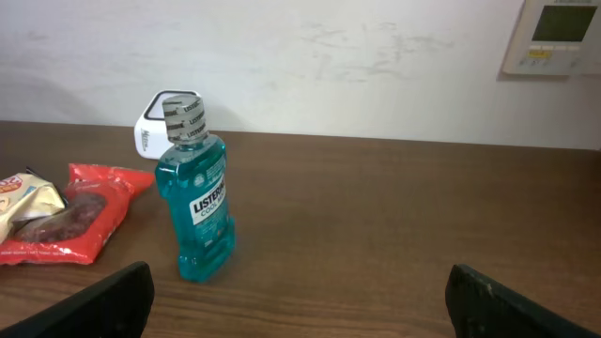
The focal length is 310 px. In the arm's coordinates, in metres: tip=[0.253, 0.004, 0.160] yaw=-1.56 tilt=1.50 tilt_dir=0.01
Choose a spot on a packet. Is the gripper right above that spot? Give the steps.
Packet: at (63, 238)
Going straight down, the gripper lands: below the picture
Gap right in the picture ≈ -0.238 m
Gap up in the picture ≈ 0.166 m
Picture right, in the arm's axes = (cos(yaw), sin(yaw)) = (cos(-1.56), sin(-1.56)) = (0.011, -1.000)
Picture up, in the arm's axes = (-sin(yaw), cos(yaw)) = (1.000, 0.011)
Move = gap right · picture right + gap up · picture up = -0.238 · (0.011, -1.000) + 0.166 · (1.000, 0.011) = (0.163, 0.240) m
Target = tip + move = (0.253, 0.004) + (0.163, 0.240) = (0.416, 0.244) m
Length of the move = √(0.163² + 0.240²) = 0.290 m
Lined up (within 0.02 m)? 0.290 ≥ 0.02, so no
